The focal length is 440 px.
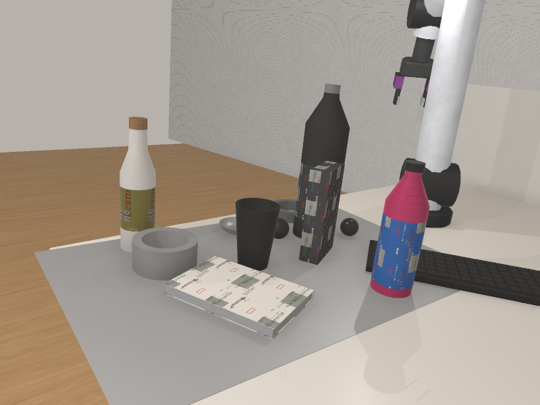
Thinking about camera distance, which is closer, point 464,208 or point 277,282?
point 277,282

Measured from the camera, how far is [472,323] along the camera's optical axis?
0.653 metres

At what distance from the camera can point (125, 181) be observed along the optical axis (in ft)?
2.409

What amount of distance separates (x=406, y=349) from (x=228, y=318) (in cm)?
23.9

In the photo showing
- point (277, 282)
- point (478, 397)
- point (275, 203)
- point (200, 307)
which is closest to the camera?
point (478, 397)

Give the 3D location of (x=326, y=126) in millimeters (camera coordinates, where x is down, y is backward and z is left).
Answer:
(-144, -828, -107)

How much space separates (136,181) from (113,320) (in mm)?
247

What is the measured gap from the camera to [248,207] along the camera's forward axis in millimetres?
769

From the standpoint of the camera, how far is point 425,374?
53.1 cm

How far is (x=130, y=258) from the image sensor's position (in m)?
0.746

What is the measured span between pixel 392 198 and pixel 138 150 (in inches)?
16.55

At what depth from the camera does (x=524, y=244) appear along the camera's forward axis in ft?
3.304

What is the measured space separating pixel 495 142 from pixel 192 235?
3.674ft

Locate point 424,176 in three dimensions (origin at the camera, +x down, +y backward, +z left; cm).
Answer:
(-6.2, -103.7, -36.5)

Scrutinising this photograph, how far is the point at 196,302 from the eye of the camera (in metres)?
0.622

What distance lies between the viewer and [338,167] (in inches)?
31.23

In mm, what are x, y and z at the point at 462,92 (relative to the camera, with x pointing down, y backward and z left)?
(-250, -997, -437)

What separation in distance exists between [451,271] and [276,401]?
458 mm

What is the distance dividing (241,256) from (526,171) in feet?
3.482

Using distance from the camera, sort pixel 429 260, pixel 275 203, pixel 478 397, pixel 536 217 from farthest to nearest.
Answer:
pixel 536 217, pixel 429 260, pixel 275 203, pixel 478 397

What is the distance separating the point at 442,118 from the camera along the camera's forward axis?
3.306 ft

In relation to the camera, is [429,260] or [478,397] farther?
[429,260]

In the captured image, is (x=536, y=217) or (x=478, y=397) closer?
(x=478, y=397)
